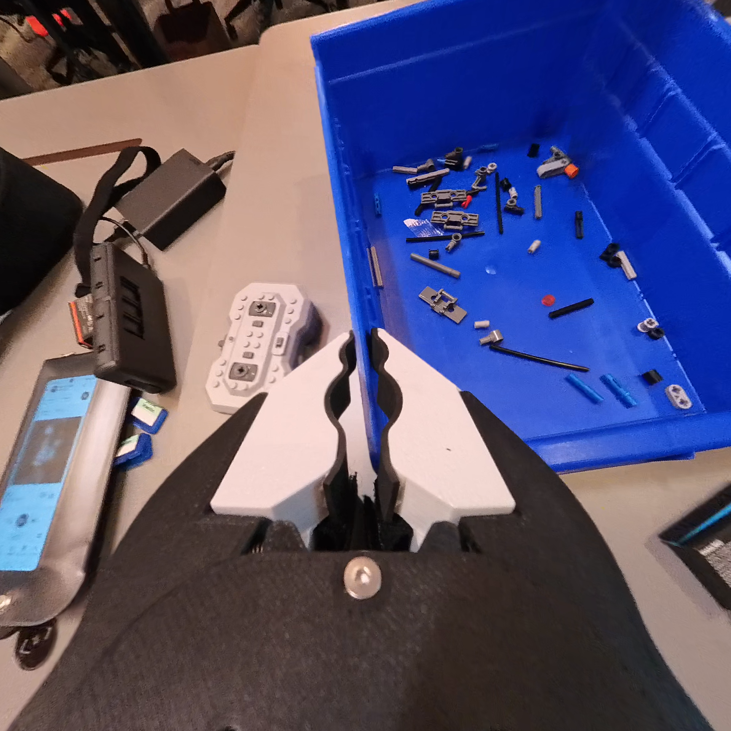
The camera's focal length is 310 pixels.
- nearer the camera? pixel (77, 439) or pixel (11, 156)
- Pixel (77, 439).
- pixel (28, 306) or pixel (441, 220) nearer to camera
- Pixel (441, 220).
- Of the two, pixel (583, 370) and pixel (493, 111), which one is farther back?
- Pixel (493, 111).
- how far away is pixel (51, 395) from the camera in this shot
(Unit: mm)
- 270 millimeters.
